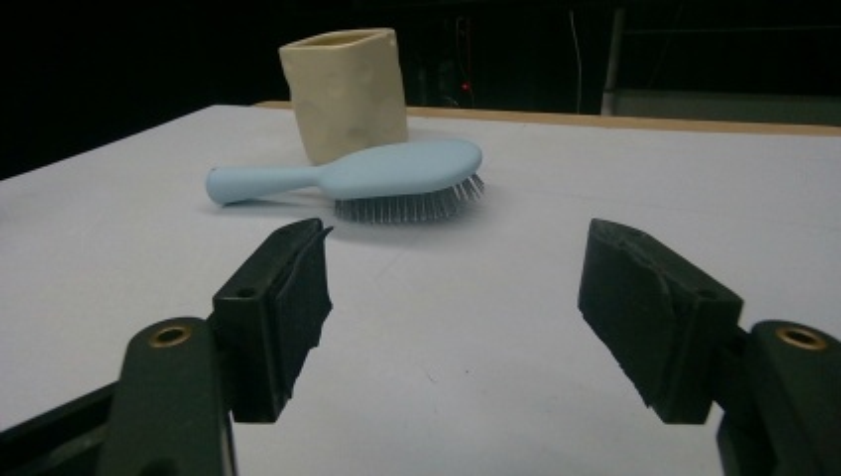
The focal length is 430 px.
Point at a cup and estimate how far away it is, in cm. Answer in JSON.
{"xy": [340, 64], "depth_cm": 32.8}
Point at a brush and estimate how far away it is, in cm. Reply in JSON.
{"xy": [407, 183], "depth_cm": 26.9}
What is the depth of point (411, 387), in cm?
18.5
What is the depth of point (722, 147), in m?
0.350
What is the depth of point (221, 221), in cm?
33.8
